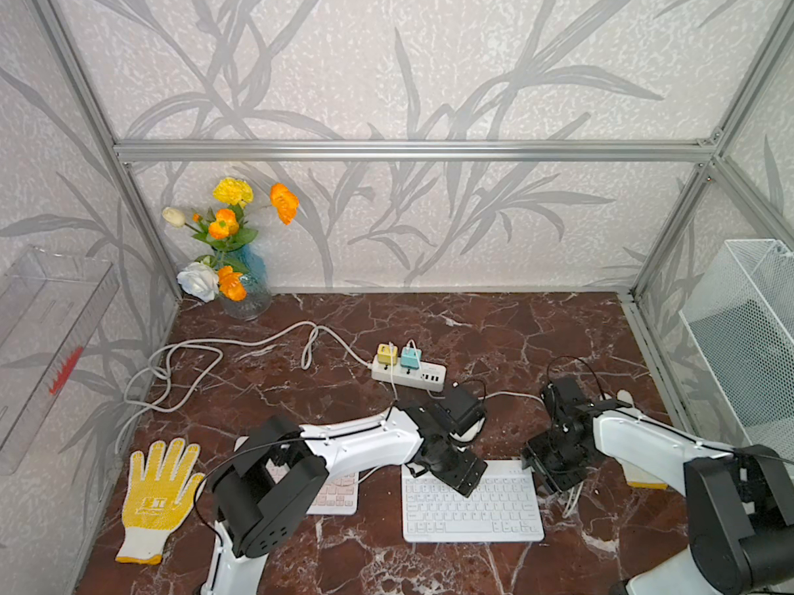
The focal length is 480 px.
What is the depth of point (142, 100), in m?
0.90
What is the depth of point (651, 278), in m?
1.22
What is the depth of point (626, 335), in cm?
115.3
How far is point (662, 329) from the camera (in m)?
1.19
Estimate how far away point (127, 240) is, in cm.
104.8
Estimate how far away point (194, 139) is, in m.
0.96
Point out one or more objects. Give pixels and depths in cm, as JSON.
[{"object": "flower bouquet in vase", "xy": [234, 274], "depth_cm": 89.9}, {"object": "yellow work glove", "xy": [158, 496], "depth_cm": 88.7}]
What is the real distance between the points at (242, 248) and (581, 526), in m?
0.87
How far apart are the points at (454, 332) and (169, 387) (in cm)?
64.9
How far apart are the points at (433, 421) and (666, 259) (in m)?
0.82
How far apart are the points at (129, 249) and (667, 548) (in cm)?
121.2
